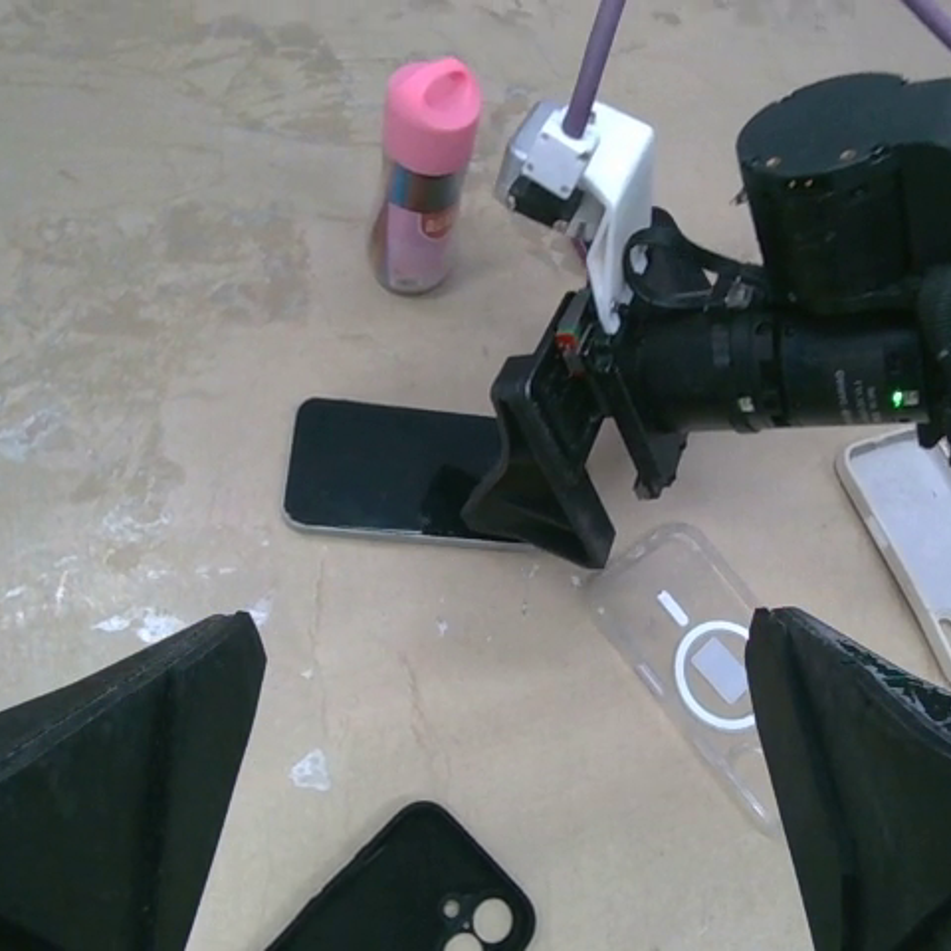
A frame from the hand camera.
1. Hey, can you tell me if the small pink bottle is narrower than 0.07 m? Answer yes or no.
yes
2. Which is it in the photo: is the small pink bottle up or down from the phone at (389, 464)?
up
